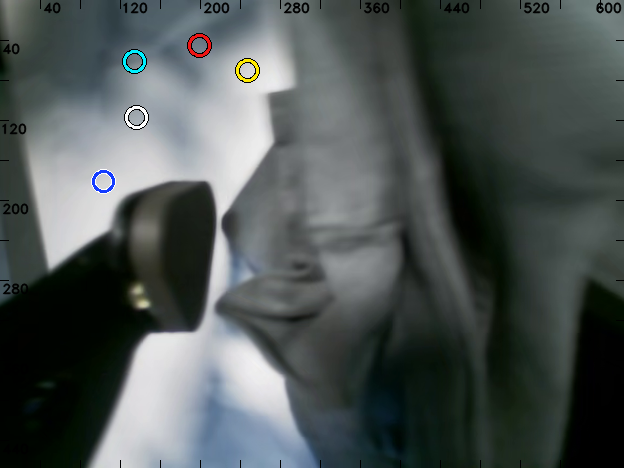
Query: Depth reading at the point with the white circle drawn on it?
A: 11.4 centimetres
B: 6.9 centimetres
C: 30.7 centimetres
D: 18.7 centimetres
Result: A
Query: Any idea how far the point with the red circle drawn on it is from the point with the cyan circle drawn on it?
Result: 2.3 centimetres.
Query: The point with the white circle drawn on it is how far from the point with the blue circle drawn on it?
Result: 2.3 centimetres.
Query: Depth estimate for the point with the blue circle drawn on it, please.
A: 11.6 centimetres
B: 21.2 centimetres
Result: A
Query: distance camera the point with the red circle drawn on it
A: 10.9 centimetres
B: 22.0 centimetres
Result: A
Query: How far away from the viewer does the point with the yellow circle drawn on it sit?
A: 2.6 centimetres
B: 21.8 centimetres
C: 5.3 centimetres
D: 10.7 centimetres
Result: D
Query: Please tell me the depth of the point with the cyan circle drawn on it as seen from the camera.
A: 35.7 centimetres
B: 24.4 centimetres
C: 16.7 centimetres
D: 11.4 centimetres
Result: D
